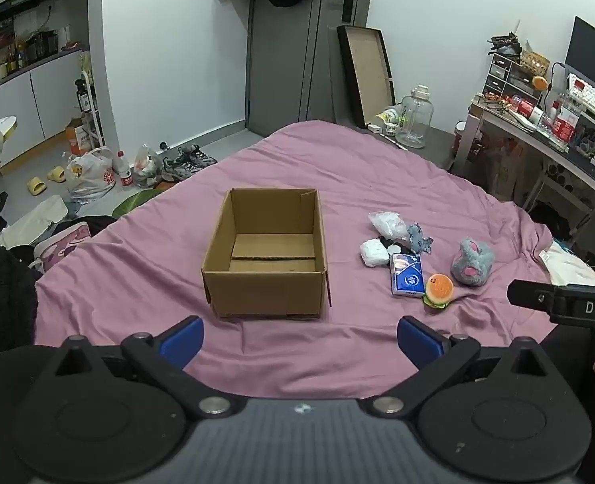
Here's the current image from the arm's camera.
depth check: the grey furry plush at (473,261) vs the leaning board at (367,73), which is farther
leaning board
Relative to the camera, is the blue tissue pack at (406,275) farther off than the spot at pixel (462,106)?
no
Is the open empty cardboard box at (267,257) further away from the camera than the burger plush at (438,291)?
yes
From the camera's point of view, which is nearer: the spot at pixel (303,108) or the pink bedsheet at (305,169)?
pink bedsheet at (305,169)
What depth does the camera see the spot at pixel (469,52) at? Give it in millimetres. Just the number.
898
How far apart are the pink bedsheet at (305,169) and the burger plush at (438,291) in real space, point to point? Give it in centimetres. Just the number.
43.6
